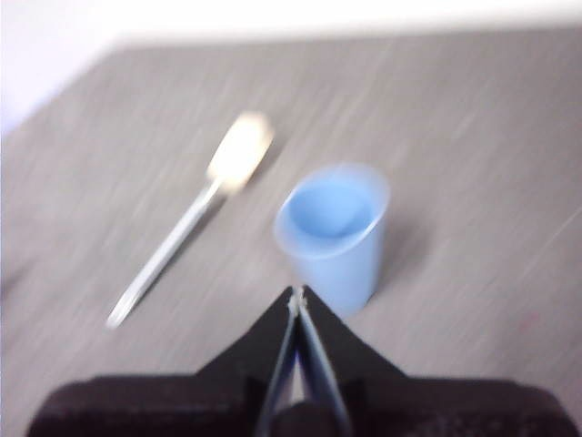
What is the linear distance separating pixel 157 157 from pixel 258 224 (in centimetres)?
23.9

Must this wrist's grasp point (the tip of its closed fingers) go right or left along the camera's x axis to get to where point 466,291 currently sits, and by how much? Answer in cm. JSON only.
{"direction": "right", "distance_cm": 15.2}

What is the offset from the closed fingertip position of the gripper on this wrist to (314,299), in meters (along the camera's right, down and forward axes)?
(0.005, -0.002, -0.016)

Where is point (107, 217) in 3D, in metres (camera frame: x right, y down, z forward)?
(-0.256, 0.000, 0.553)

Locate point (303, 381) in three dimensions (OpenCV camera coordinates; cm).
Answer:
(0.1, 4.9, 12.2)

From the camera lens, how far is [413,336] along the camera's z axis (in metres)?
0.354

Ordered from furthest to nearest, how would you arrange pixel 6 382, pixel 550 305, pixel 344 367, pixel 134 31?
pixel 134 31, pixel 6 382, pixel 550 305, pixel 344 367

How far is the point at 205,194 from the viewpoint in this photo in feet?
1.728

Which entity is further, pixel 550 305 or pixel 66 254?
pixel 66 254

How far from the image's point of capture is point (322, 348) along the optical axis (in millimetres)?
91

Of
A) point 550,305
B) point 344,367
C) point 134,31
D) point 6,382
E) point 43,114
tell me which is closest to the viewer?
point 344,367

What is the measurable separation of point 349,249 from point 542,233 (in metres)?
0.222

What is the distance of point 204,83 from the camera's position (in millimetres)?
759

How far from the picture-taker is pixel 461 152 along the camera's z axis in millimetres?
500

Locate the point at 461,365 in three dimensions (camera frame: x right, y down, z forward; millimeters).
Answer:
(130, 119, 329)

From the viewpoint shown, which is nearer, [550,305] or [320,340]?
[320,340]

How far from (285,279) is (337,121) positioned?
28.1 centimetres

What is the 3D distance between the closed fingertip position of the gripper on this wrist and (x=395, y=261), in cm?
29.4

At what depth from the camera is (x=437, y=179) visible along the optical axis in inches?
18.78

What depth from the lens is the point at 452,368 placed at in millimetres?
330

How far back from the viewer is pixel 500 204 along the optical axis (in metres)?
0.431

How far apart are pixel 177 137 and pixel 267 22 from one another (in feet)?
1.129

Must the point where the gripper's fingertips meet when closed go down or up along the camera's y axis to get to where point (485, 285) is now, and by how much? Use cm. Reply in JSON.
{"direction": "down", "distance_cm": 3.6}

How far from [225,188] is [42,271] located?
24.4cm

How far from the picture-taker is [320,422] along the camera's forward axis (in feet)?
0.231

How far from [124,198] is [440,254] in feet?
1.386

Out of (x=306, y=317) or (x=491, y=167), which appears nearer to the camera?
(x=306, y=317)
